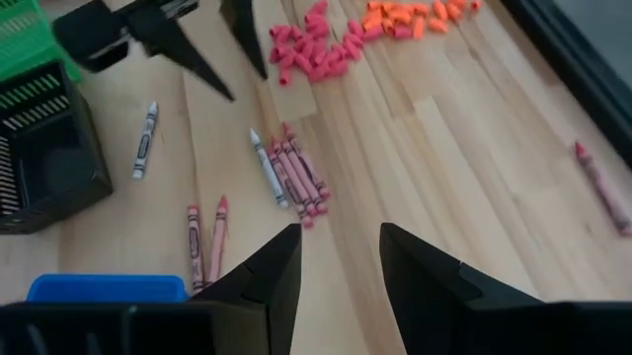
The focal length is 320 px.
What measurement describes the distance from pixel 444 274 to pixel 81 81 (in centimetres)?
45.8

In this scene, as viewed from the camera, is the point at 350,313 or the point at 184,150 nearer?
the point at 350,313

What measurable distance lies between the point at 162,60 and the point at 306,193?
9.91 inches

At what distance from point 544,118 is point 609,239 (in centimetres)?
12.3

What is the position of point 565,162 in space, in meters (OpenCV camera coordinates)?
(0.237, -0.017, 0.297)

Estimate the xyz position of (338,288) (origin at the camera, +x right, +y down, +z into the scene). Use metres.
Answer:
(0.021, 0.090, 0.267)

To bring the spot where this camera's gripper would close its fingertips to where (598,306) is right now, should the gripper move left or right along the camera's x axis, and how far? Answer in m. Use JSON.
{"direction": "right", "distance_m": 0.021}

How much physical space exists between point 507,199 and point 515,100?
114 millimetres

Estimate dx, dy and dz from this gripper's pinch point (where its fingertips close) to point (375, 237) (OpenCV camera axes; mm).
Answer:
(45, 32, 173)

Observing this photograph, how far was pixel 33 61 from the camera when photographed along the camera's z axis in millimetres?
327

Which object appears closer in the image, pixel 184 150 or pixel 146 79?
pixel 184 150

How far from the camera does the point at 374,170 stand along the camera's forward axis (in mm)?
308

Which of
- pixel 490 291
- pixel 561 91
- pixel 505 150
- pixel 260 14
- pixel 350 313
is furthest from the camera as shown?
pixel 260 14

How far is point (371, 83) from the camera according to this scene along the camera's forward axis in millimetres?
349

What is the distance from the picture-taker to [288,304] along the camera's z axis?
7.8 cm

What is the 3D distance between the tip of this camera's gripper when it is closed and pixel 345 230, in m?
0.180

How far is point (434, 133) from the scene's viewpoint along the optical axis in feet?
1.046

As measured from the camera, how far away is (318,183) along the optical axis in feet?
0.986

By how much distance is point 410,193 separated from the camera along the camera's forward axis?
29.6cm

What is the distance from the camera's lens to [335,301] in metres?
0.263

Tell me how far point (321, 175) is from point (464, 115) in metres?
0.159

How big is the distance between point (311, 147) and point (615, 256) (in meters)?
0.275

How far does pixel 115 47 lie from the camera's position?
23.9cm

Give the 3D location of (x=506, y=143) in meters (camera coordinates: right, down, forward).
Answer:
(0.188, -0.036, 0.310)

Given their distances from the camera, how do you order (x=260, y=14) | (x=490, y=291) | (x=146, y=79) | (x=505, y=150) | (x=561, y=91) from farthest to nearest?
(x=260, y=14), (x=146, y=79), (x=561, y=91), (x=505, y=150), (x=490, y=291)

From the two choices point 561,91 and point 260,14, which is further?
point 260,14

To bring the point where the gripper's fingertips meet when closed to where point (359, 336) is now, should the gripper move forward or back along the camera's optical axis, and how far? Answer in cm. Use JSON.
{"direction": "forward", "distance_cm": 14.2}
